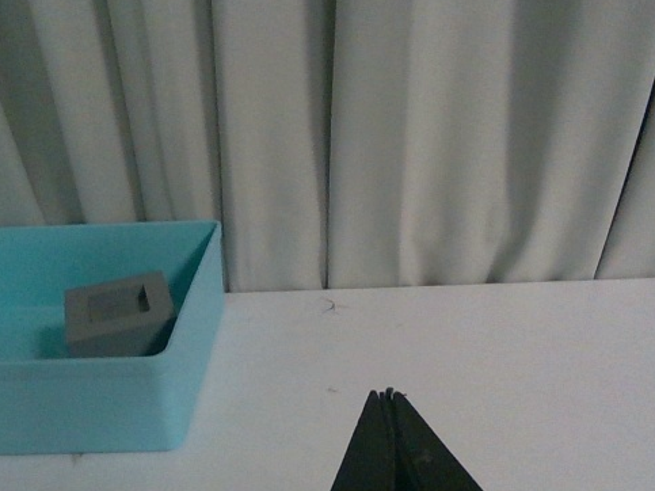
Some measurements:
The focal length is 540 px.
Next, the distance between point (425, 308) and point (179, 263).
(a) 4 centimeters (b) 15 centimeters (c) 8 centimeters (d) 27 centimeters
d
What's the range from the camera to point (40, 82)?
(a) 110 centimeters (b) 52 centimeters
b
between point (278, 456) and point (307, 366) which is further from camera
(a) point (278, 456) (b) point (307, 366)
b
Report the depth value at point (179, 263).
(a) 59 centimeters (b) 88 centimeters
a
Give me the range from the camera to point (404, 345).
(a) 27 centimeters (b) 55 centimeters
b
Is point (91, 228) more than 30 centimeters from where the picture was taken?
(a) No (b) Yes
b
I'd like to know the distance between point (278, 456) and point (91, 228).
(a) 31 centimeters (b) 110 centimeters (c) 48 centimeters (d) 72 centimeters
a
